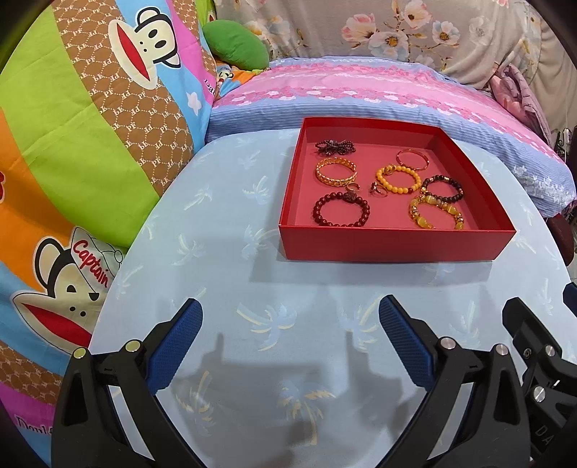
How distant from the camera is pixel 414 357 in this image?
6.8cm

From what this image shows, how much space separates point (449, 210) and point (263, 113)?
1.348ft

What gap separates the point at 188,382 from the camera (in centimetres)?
14.3

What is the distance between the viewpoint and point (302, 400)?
131mm

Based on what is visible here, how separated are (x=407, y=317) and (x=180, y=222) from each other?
27.3 centimetres

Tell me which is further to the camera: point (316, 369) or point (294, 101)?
point (294, 101)

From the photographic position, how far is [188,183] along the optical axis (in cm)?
32.7

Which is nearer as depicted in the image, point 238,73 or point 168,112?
point 168,112

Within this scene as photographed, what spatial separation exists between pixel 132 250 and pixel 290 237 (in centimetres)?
22.4

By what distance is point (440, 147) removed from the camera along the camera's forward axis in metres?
0.286

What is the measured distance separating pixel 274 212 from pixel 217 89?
49.4cm

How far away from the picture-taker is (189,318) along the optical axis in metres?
0.096

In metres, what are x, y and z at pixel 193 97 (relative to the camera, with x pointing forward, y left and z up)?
(0.383, 0.207, 0.298)

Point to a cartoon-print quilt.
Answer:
(72, 126)

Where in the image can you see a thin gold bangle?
(412, 159)

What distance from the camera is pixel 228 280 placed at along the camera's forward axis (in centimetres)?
20.6

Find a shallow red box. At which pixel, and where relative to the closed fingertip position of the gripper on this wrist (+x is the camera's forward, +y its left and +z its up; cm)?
(392,245), offset (4.2, -8.8, 2.5)

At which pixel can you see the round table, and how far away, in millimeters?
(223, 252), 228 millimeters

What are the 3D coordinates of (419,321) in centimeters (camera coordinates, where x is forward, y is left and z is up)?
(8.0, -5.8, -3.9)

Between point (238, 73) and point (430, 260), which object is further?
point (238, 73)

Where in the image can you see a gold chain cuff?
[336, 173]

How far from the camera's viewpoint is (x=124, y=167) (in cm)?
25.1
